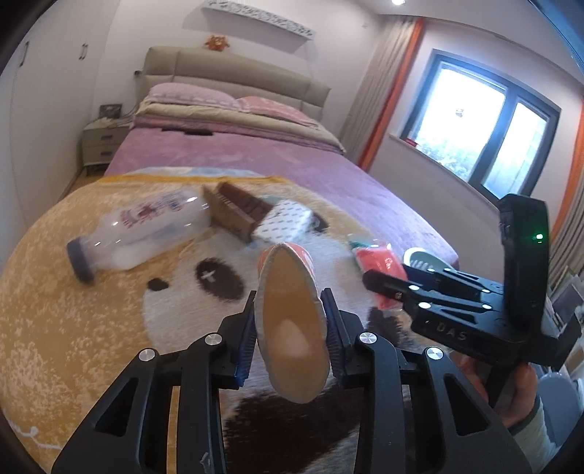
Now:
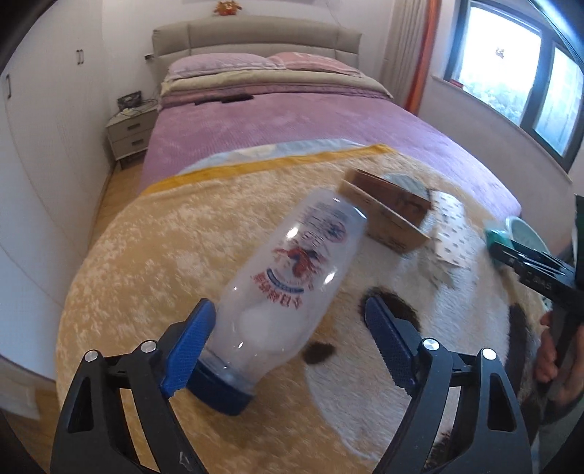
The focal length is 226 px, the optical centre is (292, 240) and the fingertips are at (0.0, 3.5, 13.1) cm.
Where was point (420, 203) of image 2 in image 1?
[264, 206]
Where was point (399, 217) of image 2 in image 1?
[235, 209]
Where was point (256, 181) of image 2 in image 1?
[166, 187]
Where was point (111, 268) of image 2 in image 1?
[62, 215]
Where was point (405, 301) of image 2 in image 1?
[237, 272]
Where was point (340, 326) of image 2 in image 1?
[178, 273]
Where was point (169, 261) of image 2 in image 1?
[96, 217]
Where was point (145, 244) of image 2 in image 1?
[86, 207]
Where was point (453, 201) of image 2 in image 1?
[298, 207]
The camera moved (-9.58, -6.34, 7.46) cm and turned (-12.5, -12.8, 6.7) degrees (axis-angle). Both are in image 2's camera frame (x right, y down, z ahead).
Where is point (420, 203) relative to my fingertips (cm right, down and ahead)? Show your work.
In image 1: (264, 206)
Lens distortion: too large to triangulate
Estimated depth ≈ 17.8 cm
Right of the camera ≈ 11.6 cm
Down from the camera ≈ -3.4 cm
From the fingertips = (right, down, depth) − fingertips = (11.6, -3.4, 17.8) − (0.0, 3.5, 13.1) = (11.6, -6.9, 4.7) cm
Between the fingers? no
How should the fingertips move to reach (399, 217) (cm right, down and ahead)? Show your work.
In image 1: (235, 209)
Lens distortion: too large to triangulate
Estimated depth ≈ 15.7 cm
Right of the camera ≈ 8.1 cm
Down from the camera ≈ -1.8 cm
From the fingertips = (right, down, depth) − fingertips = (8.1, -1.8, 15.7) − (0.0, 3.5, 13.1) = (8.1, -5.3, 2.6) cm
Between the fingers? no
